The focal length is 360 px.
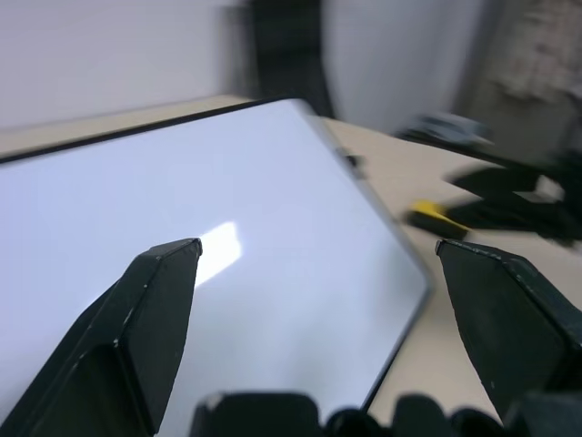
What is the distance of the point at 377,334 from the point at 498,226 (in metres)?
0.13

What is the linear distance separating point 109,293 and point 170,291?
0.044ft

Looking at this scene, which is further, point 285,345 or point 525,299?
point 285,345

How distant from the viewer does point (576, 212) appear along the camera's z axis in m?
0.24

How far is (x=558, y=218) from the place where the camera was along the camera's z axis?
0.24 meters

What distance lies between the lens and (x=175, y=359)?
3.16 inches

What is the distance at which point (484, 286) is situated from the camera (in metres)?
0.08

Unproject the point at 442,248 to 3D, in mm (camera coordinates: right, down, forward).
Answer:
(45, 8, 106)

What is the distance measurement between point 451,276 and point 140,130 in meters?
0.19

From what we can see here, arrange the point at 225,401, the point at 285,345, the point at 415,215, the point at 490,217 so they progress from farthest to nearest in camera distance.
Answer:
1. the point at 415,215
2. the point at 490,217
3. the point at 285,345
4. the point at 225,401

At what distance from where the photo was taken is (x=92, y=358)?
5.7cm

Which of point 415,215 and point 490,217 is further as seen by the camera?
point 415,215

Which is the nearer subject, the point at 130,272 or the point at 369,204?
the point at 130,272

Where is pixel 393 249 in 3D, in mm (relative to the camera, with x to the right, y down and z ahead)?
(87, 25, 303)

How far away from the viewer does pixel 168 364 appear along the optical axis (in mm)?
76

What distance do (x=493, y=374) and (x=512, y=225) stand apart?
0.739ft

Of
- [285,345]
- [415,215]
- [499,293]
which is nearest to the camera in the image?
[499,293]

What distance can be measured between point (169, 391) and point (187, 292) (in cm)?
2.4

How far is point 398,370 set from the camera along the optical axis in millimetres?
243

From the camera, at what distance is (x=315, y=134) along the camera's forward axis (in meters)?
0.32

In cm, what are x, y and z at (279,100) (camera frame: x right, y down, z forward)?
(-1.0, -10.6, 31.7)

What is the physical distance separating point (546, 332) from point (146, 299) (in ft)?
0.24

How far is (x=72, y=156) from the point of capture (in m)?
0.18
